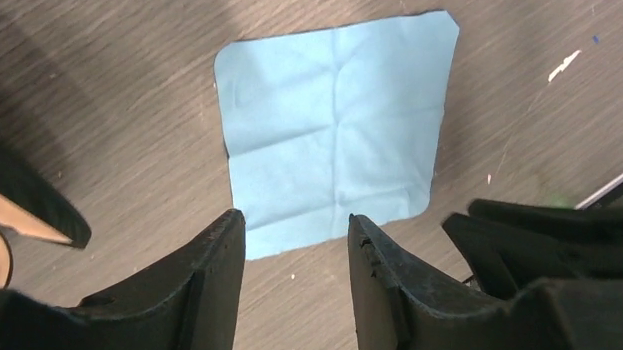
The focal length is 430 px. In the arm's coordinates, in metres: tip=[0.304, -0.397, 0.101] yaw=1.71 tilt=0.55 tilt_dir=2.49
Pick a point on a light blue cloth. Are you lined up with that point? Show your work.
Light blue cloth: pixel (332, 93)
Where the gripper would land: (231, 129)
Offset right in the picture: about 0.055 m
Offset up in the picture: about 0.012 m
Picture right, in the arm's axes = (cos(yaw), sin(yaw)) = (cos(1.71), sin(1.71)) = (-0.139, 0.990)
Picture up, in the arm's axes = (-sin(yaw), cos(yaw)) = (-0.990, -0.139)
Move = offset right * picture right + offset up * picture up = 0.055 * (-0.139, 0.990) + 0.012 * (-0.990, -0.139) = (-0.020, 0.053) m
Goal = tip + move = (0.304, -0.397) + (-0.020, 0.053) = (0.284, -0.344) m
Length of the move = sqrt((-0.020)^2 + 0.053^2) = 0.057 m
Lined up (within 0.02 m)? 0.057 >= 0.02, so no
